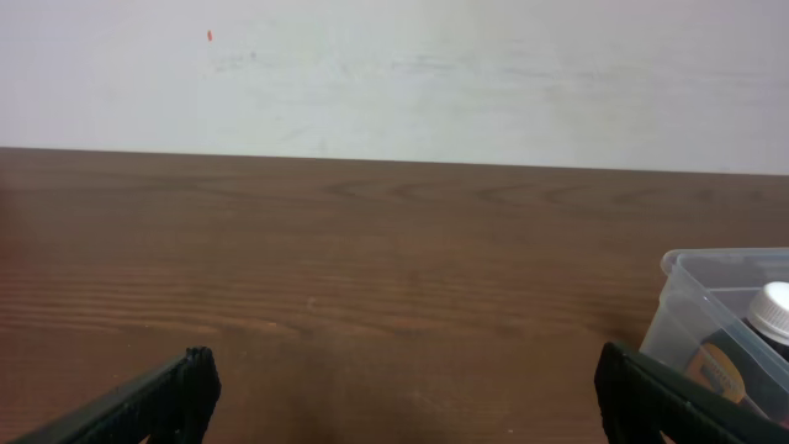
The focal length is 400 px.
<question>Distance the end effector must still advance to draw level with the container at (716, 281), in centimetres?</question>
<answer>About 16.4 cm along the axis.</answer>
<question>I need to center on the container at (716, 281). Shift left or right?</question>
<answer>Looks like right.</answer>
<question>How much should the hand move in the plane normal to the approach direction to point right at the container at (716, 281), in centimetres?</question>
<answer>It's 22.6 cm right and 8.9 cm down.</answer>
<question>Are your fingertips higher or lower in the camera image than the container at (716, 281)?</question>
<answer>The fingertips are lower in the camera image.</answer>
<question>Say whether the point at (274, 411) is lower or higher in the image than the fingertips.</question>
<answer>The point at (274, 411) is lower in the image.</answer>
